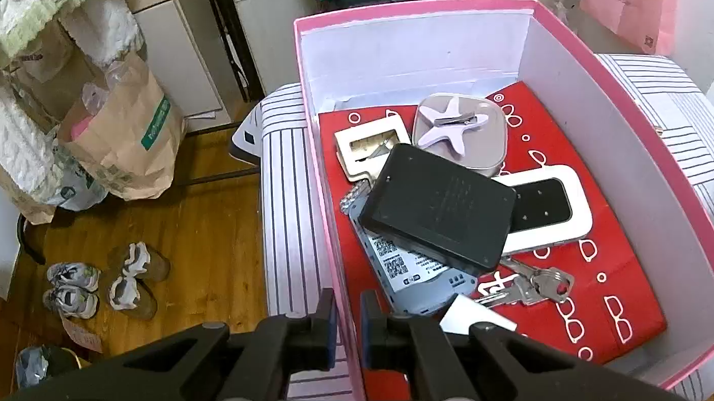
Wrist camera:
Prompt: Jaw opening for the black case?
Options: 13.1 centimeters | 26.6 centimeters | 9.2 centimeters | 18.7 centimeters
Response: 9.2 centimeters

